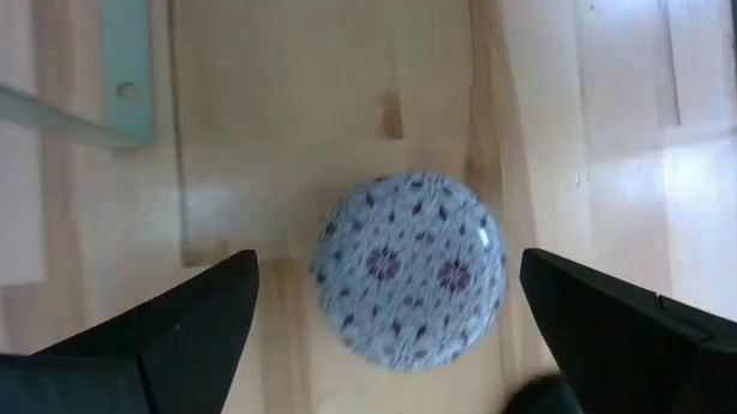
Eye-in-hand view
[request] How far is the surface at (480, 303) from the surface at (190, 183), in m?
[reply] approx. 0.110 m
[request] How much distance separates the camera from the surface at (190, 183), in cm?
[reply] approx. 14.4 cm
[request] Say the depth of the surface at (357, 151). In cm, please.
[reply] approx. 15.9 cm
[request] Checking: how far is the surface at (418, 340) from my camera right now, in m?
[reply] approx. 0.115 m
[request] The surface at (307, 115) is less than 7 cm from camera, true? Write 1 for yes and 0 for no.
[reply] 0
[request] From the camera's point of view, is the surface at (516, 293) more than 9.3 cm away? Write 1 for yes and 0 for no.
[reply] 1
